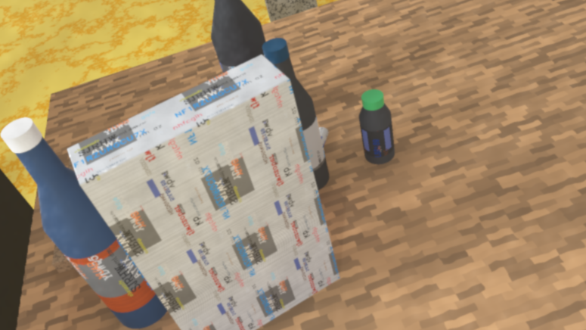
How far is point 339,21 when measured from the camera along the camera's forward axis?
110.1 cm

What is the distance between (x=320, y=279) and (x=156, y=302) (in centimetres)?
20.4

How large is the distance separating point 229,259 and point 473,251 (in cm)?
30.3

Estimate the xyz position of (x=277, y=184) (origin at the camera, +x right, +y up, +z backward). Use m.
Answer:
(-0.015, -0.019, -0.515)

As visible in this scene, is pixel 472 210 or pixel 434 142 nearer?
pixel 472 210

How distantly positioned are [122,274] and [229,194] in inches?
7.68

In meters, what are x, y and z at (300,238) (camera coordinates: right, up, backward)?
(0.008, -0.080, -0.577)

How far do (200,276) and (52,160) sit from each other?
0.598 feet

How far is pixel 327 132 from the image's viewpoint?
84.1 centimetres

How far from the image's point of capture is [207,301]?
559mm

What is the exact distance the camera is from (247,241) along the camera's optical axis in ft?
1.767

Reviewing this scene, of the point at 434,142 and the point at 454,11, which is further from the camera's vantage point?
the point at 454,11

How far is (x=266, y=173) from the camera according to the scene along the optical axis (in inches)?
19.68

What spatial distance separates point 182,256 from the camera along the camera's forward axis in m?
0.505

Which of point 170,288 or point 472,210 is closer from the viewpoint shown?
point 170,288

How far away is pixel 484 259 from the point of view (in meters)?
0.636

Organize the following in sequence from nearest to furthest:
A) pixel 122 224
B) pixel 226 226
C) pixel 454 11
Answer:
pixel 122 224 → pixel 226 226 → pixel 454 11

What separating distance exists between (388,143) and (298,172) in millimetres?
277

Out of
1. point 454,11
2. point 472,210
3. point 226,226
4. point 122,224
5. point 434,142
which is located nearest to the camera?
point 122,224

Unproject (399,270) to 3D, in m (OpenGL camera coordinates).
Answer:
(0.130, -0.129, -0.648)

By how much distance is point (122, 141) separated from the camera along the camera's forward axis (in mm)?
437

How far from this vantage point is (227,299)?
0.573 metres

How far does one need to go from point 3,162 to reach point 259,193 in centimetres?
198.2
